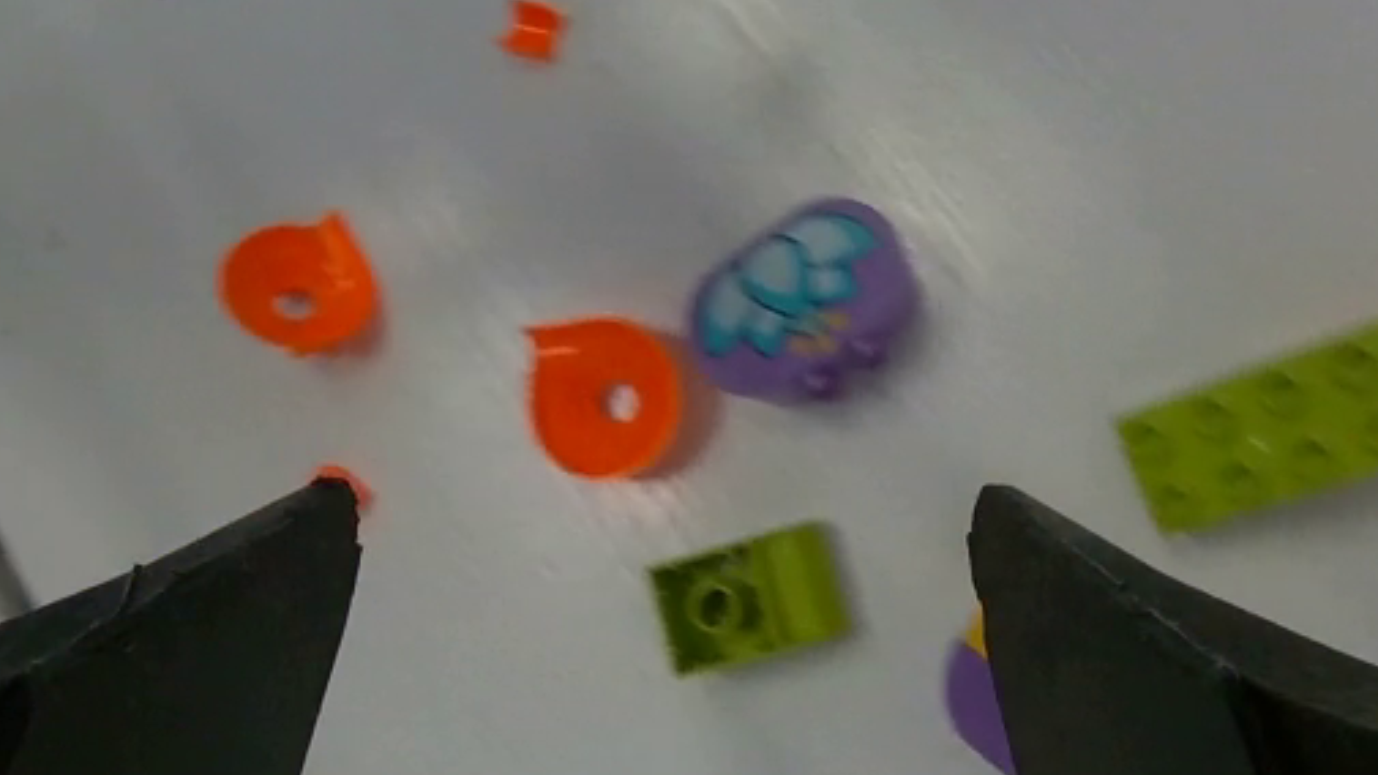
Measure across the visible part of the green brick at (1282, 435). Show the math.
Actual size ~ 3.1 cm
Opposite edges: (1257, 366), (1304, 494)
Apparent size = sqrt((1304 - 1257)**2 + (494 - 366)**2) = 136 px
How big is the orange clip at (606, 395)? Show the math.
Actual size ~ 4.6 cm
Opposite edges: (604, 317), (609, 475)
Apparent size = sqrt((609 - 604)**2 + (475 - 317)**2) = 158 px
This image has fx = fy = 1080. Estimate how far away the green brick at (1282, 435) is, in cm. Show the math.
Depth = focal length * actual size / apparent size = 1080 * 3.1 / 136 = 24.6 cm
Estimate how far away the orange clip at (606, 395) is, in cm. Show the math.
Depth = focal length * actual size / apparent size = 1080 * 4.6 / 158 = 31.4 cm
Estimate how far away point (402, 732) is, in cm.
33.7
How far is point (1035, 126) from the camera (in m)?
0.298
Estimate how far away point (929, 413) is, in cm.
29.8
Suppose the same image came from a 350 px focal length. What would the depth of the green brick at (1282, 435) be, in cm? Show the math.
Depth = focal length * actual size / apparent size = 350 * 3.1 / 136 = 8.0 cm
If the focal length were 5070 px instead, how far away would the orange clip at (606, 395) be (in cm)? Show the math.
Depth = focal length * actual size / apparent size = 5070 * 4.6 / 158 = 147.6 cm
